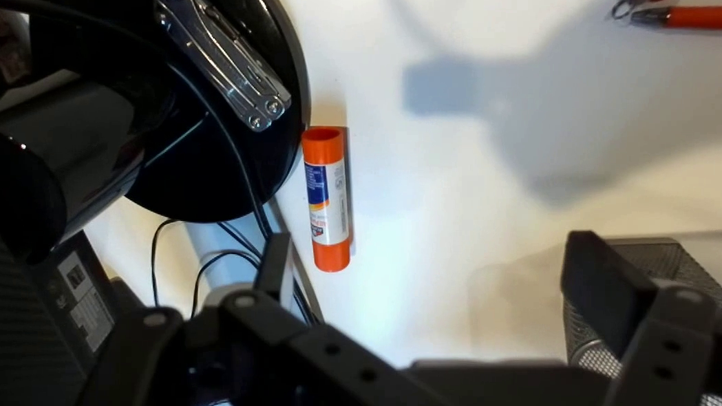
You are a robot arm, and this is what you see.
Prompt: I wonder if the surface at (114, 405) is further away from the camera than the surface at (276, 7). Answer yes or no.
Response: no

Prompt: Find the distance between the surface at (157, 320) and the camera. (in millimeters)
Response: Roughly 105 mm from the viewpoint.

Prompt: Do you see a silver multi-tool anywhere? Answer yes or no.
Response: yes

